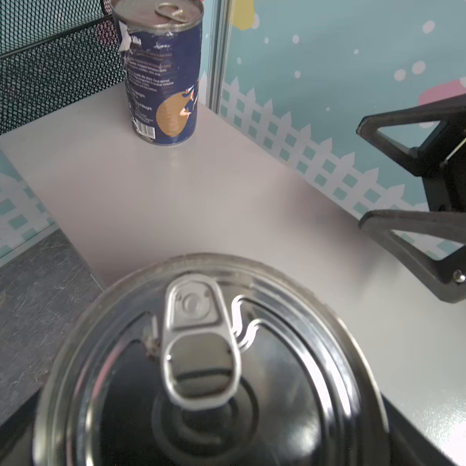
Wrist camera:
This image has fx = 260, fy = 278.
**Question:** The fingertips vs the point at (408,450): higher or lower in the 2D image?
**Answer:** higher

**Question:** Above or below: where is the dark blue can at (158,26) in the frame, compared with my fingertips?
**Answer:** above

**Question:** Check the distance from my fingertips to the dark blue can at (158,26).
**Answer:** 0.215 m

